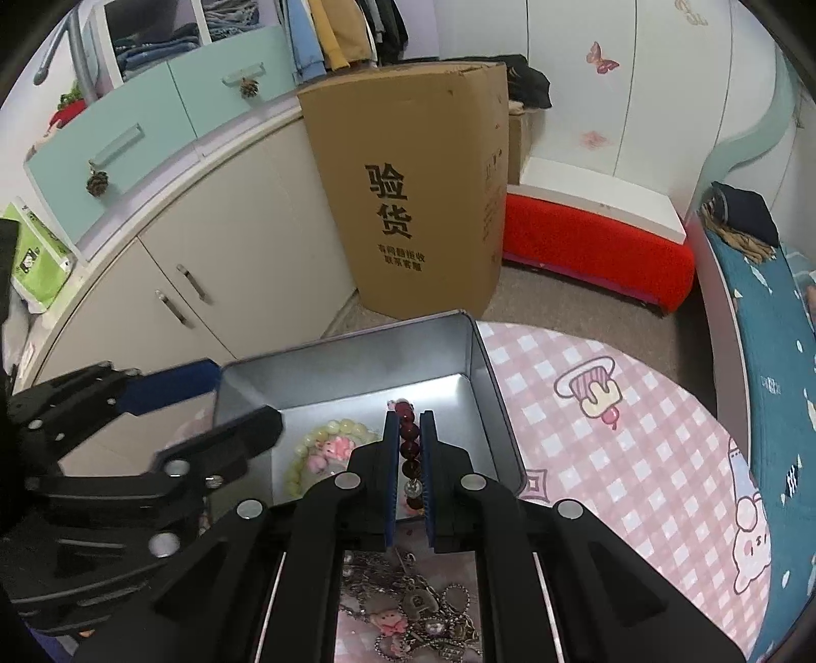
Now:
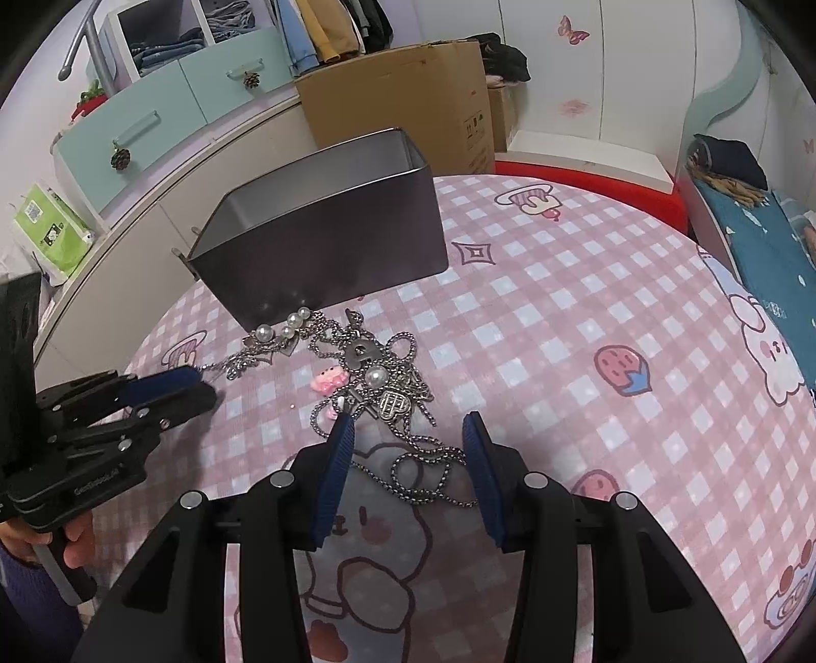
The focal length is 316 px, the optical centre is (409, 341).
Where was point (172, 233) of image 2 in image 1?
[157, 275]
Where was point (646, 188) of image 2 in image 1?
[658, 237]
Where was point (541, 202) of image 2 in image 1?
[602, 393]
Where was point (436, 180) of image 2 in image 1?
[485, 332]
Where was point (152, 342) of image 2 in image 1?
hidden
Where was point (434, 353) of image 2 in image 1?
hidden
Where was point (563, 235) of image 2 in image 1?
[618, 454]
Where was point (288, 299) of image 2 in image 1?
hidden
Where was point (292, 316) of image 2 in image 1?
hidden
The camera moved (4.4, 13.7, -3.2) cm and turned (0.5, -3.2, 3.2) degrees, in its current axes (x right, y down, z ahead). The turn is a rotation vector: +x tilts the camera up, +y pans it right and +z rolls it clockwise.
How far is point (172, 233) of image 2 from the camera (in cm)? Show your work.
In image 1: (157, 275)
Lens distortion: too large to triangulate
Depth by eye ≈ 52.3 cm
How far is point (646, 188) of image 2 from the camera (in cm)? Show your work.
In image 1: (658, 237)
Lens distortion: too large to triangulate
Depth by eye ≈ 75.9 cm
